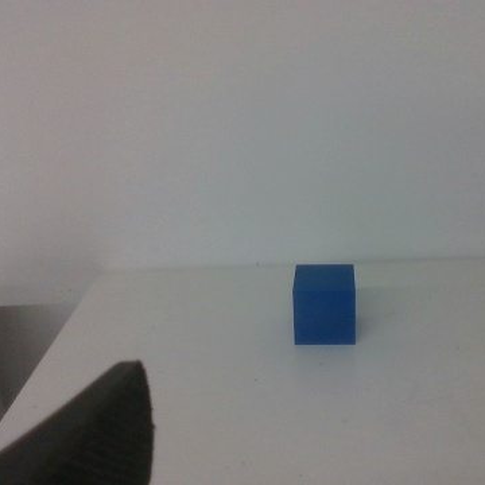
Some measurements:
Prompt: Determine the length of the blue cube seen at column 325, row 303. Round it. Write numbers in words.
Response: Seven centimetres.

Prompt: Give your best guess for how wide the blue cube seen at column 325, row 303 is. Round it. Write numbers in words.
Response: Five centimetres.

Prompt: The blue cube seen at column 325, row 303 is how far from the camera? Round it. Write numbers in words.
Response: Forty-nine centimetres.

